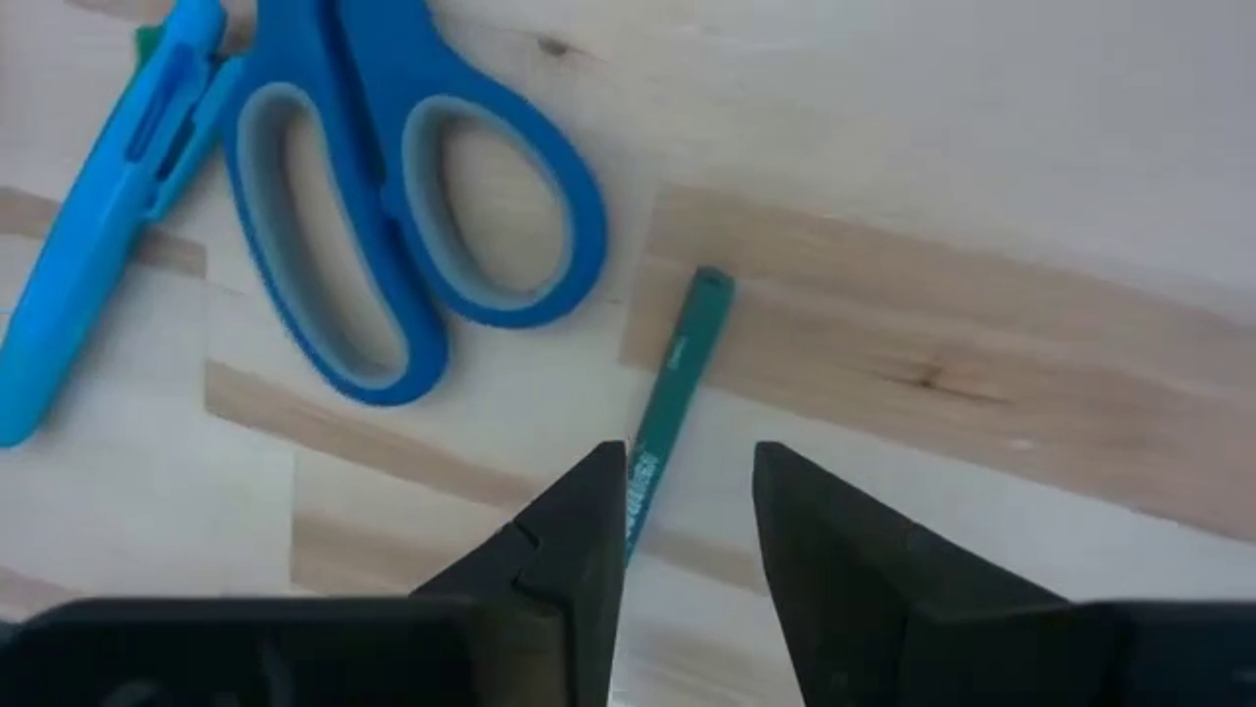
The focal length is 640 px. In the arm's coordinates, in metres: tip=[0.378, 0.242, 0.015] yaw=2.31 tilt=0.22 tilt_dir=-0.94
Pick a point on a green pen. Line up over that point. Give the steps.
Green pen: at (672, 393)
Where the gripper would land: (709, 411)
Error right in the image: about -0.007 m
Error up in the image: about 0.004 m
Image right, in the arm's axes = (cos(yaw), sin(yaw)) = (cos(2.31), sin(2.31)) = (-0.674, 0.739)
Image up, in the arm's axes = (-sin(yaw), cos(yaw)) = (-0.739, -0.674)
Move = error right * image right + error up * image up = -0.007 * (-0.674, 0.739) + 0.004 * (-0.739, -0.674) = (0.002, -0.008) m
Goal = tip + move = (0.378, 0.242) + (0.002, -0.008) = (0.380, 0.234) m
Length of the move = sqrt(0.002^2 + (-0.008)^2) = 0.008 m
Lined up before moving (within 0.02 m)? 0.008 < 0.02, so yes
